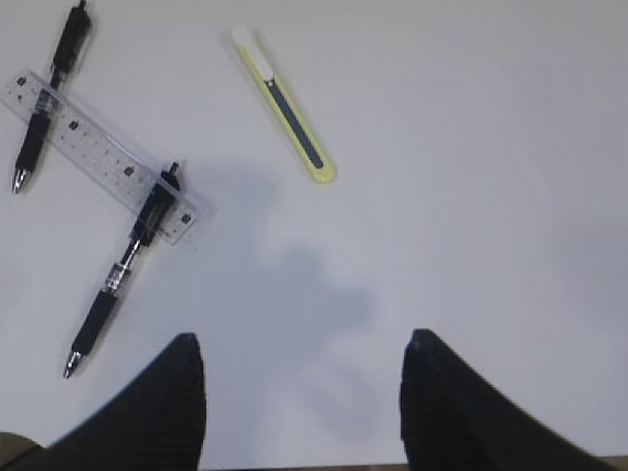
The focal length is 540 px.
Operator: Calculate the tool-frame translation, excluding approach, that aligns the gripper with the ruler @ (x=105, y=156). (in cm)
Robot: Go 12.1cm left and 2.6cm down.
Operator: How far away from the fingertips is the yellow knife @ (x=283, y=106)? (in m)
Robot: About 0.270m from the yellow knife @ (x=283, y=106).
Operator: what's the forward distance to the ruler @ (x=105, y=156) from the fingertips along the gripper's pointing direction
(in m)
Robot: 0.245m more.
